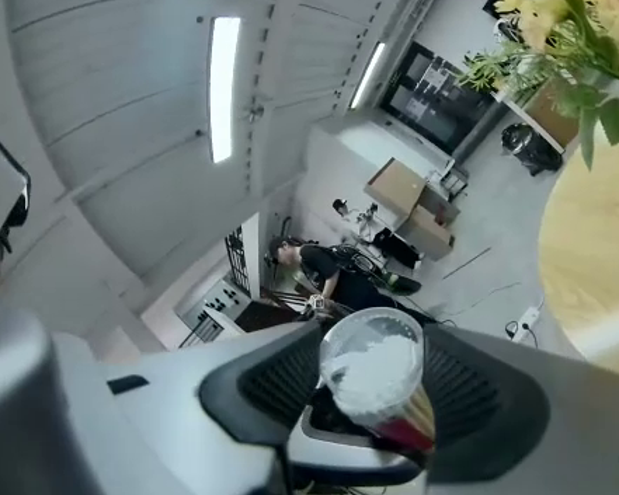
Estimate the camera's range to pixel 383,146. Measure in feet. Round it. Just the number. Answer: 11
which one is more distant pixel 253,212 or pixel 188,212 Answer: pixel 253,212
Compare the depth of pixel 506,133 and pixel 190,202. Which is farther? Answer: pixel 190,202
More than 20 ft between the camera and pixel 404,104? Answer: No
